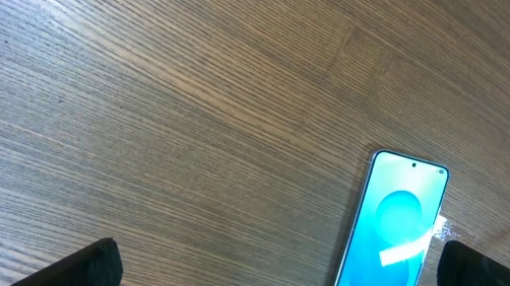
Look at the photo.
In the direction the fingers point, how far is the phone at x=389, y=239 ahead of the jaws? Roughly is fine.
Approx. 12 cm
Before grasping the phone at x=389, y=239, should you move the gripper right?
Yes
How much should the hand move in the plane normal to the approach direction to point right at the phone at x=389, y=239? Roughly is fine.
Right: 8 cm, down: 11 cm
